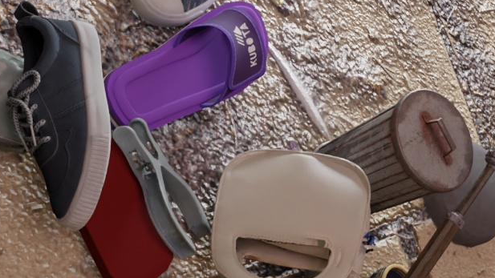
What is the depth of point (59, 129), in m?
0.697
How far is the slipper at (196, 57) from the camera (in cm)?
90.0
